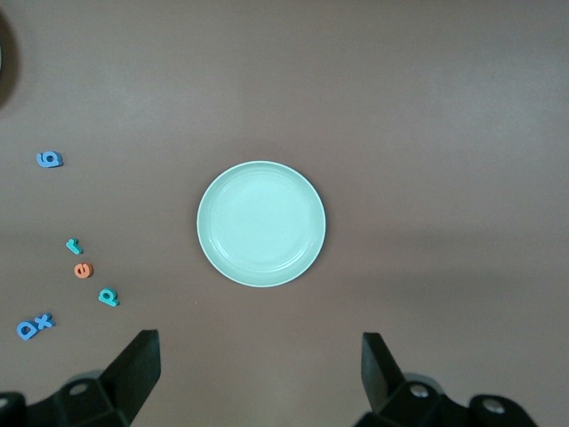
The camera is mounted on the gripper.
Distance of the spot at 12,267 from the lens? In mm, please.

577 millimeters

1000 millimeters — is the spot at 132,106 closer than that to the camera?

yes

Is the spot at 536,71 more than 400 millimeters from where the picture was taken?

yes

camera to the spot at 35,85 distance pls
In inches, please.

20.7 inches

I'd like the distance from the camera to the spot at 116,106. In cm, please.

53.0 centimeters

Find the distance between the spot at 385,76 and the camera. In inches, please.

20.3 inches

